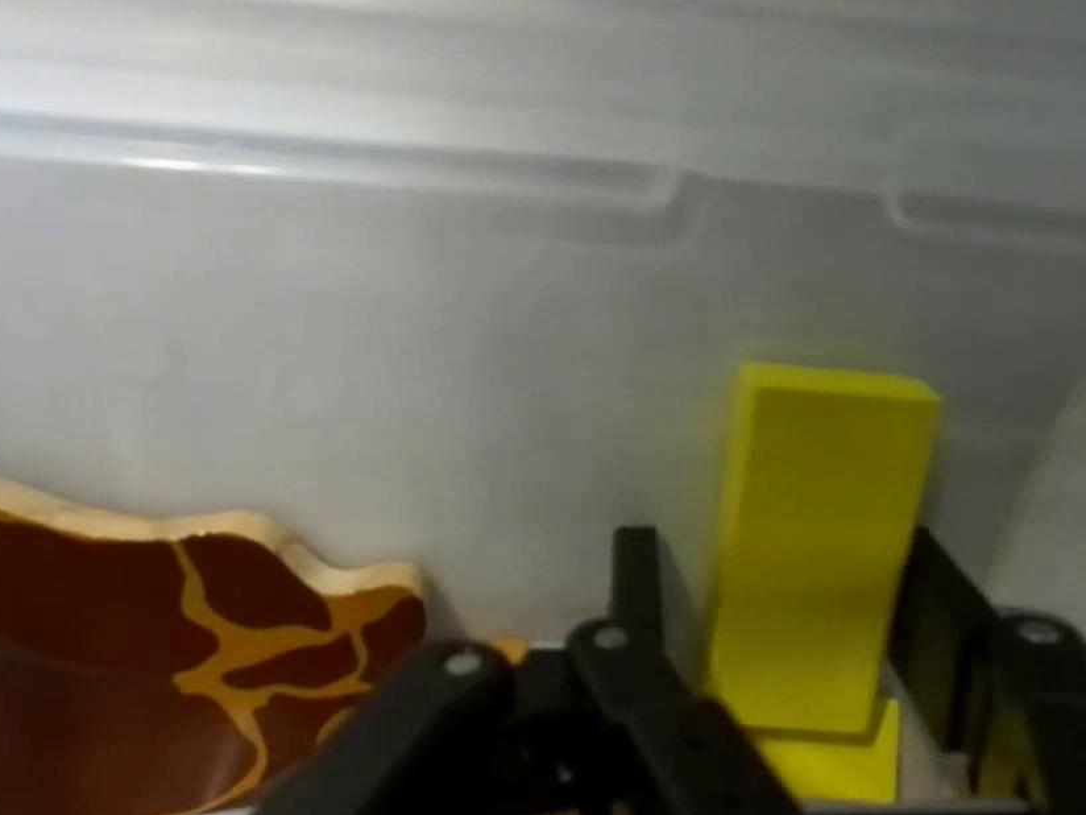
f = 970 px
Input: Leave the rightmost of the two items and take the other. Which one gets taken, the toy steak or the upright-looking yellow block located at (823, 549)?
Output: the toy steak
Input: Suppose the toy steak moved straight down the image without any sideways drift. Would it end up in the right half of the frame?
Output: no
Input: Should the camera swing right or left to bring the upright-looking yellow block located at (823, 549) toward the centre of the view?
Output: right
